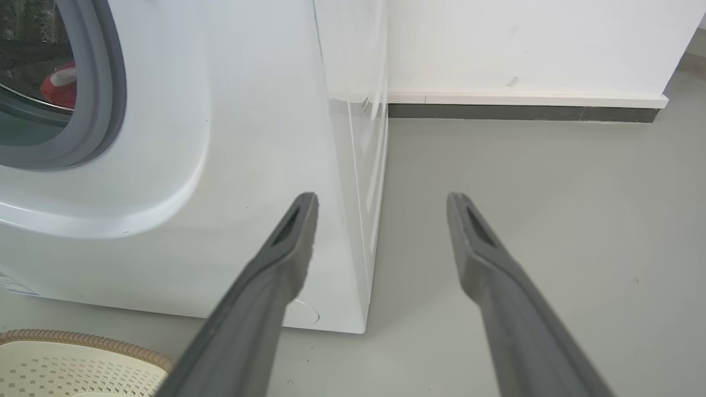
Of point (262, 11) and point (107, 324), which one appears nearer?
point (262, 11)

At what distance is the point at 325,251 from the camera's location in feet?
1.058

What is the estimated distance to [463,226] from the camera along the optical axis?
93 millimetres

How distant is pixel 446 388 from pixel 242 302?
0.448 m

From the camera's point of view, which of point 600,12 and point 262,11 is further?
point 600,12

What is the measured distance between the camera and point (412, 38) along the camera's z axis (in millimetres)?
729

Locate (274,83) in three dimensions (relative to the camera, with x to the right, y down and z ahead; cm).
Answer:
(-4.6, -6.9, 19.4)

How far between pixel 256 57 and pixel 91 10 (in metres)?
0.111

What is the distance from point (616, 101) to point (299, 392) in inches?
35.79

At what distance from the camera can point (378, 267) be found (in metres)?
0.571

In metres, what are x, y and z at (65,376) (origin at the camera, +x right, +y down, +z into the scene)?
(-0.372, 0.230, 0.437)

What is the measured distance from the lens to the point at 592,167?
675mm

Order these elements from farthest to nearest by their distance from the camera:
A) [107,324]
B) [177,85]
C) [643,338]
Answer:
[107,324] → [643,338] → [177,85]

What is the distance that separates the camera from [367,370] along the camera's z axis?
45.9cm

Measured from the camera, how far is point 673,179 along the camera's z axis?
624 millimetres

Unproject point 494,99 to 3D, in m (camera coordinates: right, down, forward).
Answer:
(0.354, -0.250, 0.780)

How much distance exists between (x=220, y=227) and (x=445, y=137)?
2.084 ft

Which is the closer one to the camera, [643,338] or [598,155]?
[643,338]

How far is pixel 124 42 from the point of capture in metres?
0.212

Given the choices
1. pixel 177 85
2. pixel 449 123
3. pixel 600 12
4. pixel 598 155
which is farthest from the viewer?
pixel 449 123

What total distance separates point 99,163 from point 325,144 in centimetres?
22.8

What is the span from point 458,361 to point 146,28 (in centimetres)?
49.7

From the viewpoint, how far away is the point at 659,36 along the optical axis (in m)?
0.620
